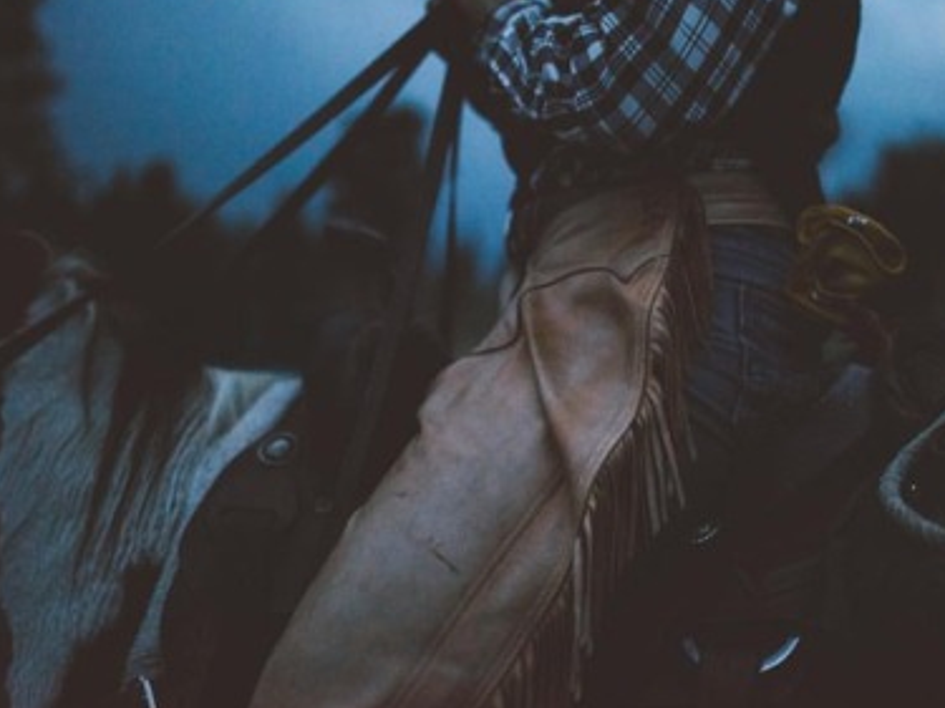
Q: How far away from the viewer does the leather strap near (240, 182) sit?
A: approx. 143 cm
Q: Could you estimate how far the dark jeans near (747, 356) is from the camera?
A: approx. 125 cm
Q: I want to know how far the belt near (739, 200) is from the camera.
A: approx. 130 cm
